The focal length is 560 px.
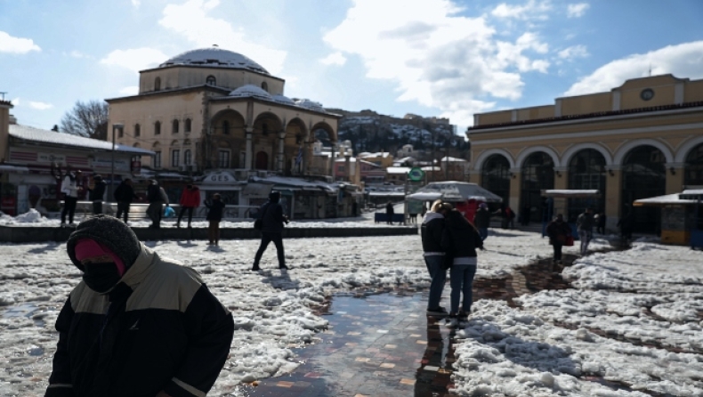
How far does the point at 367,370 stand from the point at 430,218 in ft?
9.71

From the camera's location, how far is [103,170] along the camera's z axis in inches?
1491

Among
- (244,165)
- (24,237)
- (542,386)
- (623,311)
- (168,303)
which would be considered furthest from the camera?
(244,165)

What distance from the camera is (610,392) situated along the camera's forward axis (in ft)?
15.2

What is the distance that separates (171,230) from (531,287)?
442 inches

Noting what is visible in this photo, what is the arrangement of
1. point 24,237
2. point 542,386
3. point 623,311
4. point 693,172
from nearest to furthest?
1. point 542,386
2. point 623,311
3. point 24,237
4. point 693,172

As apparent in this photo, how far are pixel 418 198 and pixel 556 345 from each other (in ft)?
82.9

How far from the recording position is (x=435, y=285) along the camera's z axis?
25.4ft

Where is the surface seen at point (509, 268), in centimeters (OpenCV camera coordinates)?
(386, 171, 1360)

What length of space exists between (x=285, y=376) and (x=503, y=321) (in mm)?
3304

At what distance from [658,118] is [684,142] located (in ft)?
6.90

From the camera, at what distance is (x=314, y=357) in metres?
5.58

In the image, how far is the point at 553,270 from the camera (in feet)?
44.9

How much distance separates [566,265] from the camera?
14.7 m

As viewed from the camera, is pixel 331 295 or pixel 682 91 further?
pixel 682 91

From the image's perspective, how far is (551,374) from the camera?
4.95 meters

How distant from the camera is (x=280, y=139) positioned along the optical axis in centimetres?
4950

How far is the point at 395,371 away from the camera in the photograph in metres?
5.23

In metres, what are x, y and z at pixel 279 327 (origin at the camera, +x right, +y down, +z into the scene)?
(-0.85, 1.52, 6.60)

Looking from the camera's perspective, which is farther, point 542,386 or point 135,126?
point 135,126

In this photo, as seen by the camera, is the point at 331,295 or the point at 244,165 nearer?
the point at 331,295

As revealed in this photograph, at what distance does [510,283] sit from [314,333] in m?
5.78

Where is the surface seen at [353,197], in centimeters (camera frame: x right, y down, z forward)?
(21, -12, 5138)
